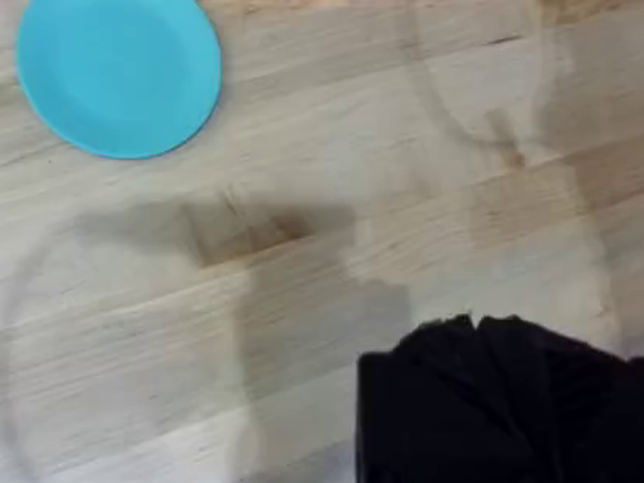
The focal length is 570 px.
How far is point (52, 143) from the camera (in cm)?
33.9
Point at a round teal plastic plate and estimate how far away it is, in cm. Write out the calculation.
Location: (118, 74)
Edges: (18, 79), (220, 79)
Span in the image = 220 - 18 = 202 px
Physical span ~ 11.4 cm
Depth = focal length * physical span / span in the image = 570 * 11.4 / 202 = 32.2 cm
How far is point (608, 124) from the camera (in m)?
0.424
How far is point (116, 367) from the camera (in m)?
0.350
